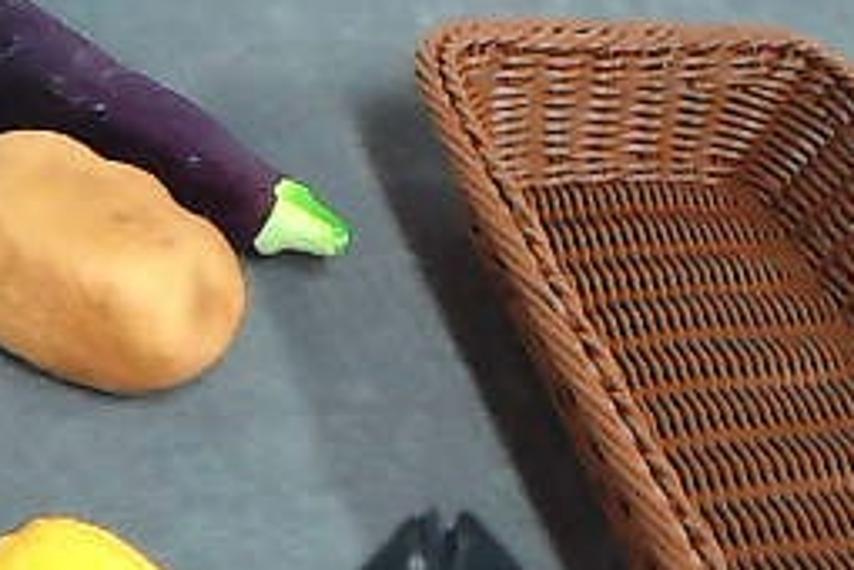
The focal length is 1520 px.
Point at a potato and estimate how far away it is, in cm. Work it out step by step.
Position in the image: (68, 256)
Endpoints: (34, 363), (131, 168)
Size in the image = √((131 - 34)² + (363 - 168)²) = 218 px
Physical size ≈ 6.2 cm
Depth = focal length × physical size / size in the image = 1520 × 6.2 / 218 = 43.2 cm
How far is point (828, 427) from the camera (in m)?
0.525
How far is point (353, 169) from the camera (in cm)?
56.4
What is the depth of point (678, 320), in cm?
54.7
